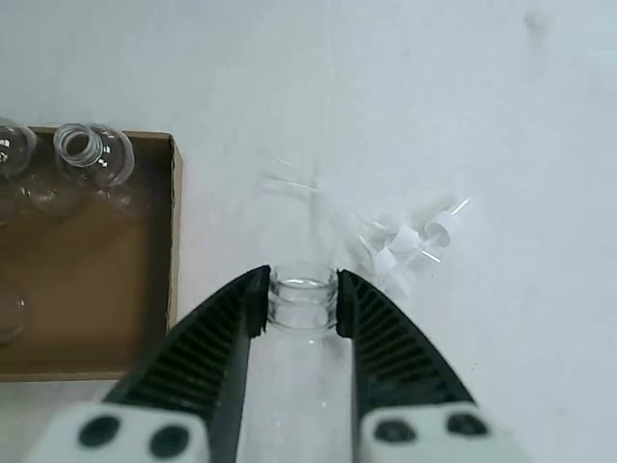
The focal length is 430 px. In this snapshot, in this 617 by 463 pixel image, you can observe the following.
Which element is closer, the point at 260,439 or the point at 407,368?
the point at 407,368

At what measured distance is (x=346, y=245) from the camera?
34.6 cm

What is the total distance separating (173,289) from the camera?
0.974ft

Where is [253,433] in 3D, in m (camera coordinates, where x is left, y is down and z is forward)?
(0.045, 0.143, 0.309)

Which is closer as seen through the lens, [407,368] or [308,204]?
[407,368]

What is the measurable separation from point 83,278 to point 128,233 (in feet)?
0.14

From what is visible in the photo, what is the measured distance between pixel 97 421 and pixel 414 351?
6.5 centimetres

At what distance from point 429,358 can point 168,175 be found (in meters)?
0.28

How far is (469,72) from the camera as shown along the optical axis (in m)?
0.40

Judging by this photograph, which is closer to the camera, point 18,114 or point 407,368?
point 407,368

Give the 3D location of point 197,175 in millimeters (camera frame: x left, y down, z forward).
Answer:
(93, -44, 338)

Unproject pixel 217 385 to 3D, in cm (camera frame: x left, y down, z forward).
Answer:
(2.1, 3.2, 9.0)

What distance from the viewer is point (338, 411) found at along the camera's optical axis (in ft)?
1.05

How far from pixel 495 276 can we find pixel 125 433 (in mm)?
342

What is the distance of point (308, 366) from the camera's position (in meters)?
0.33

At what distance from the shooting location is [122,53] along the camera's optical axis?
0.35m

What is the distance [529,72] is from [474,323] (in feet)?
0.81

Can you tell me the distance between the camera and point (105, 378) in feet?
0.86

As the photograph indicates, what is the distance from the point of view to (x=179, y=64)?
35.6cm

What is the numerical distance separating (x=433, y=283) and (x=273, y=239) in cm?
13.4

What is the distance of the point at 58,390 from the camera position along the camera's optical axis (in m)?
0.29
